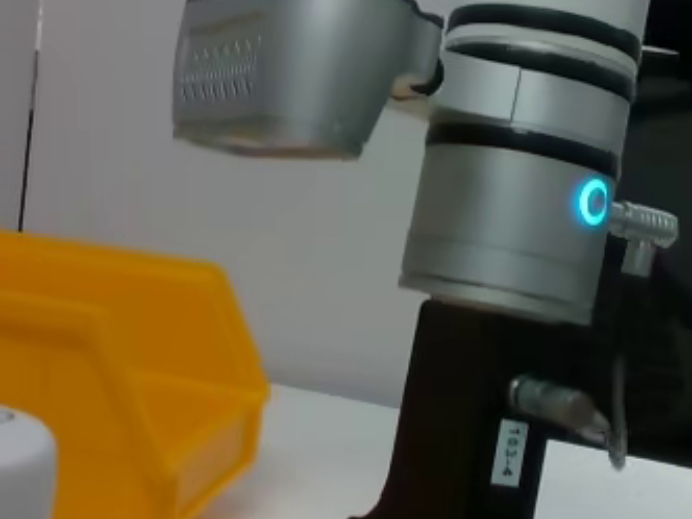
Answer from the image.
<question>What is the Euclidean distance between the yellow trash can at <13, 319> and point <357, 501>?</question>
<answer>23.9 cm.</answer>
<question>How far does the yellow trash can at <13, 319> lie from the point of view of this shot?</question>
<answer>52.0 cm.</answer>
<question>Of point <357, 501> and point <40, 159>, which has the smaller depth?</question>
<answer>Point <357, 501>.</answer>
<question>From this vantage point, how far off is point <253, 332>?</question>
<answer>91.9 cm.</answer>
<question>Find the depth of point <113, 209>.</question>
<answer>92.5 cm.</answer>
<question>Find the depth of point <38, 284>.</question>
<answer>65.0 cm.</answer>
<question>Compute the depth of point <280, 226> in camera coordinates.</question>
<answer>90.1 cm.</answer>
